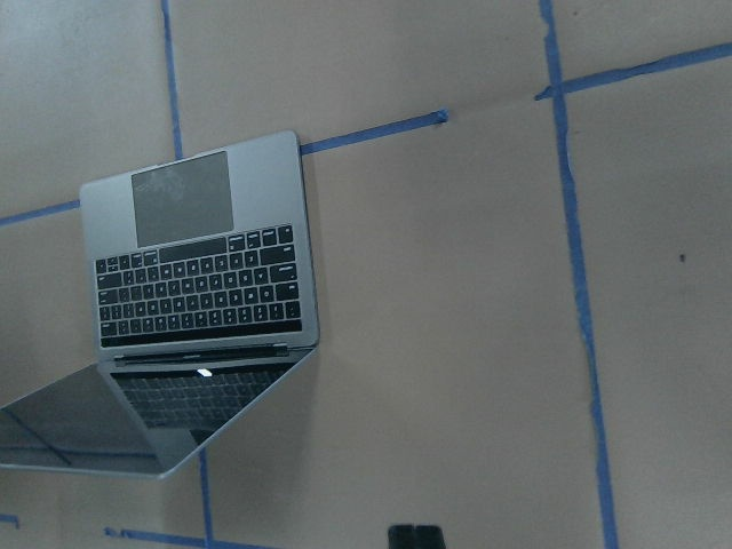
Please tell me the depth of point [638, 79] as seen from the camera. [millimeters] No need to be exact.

Point [638, 79] sits 400mm from the camera.

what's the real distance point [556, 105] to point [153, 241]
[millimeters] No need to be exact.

Taking depth into account, point [556, 105] and point [153, 241] are 434mm apart.

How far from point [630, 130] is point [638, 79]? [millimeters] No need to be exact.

The distance from point [638, 79] to point [630, 130] is 39mm.

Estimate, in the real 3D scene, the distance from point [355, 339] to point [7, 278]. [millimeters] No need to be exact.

Point [7, 278] lies at a distance from point [355, 339] of about 519mm.

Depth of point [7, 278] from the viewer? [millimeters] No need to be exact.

Judging by eye, point [7, 278] is 706mm from the camera.

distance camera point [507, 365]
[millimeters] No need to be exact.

The distance from the camera to point [507, 365] comes out to 437mm.

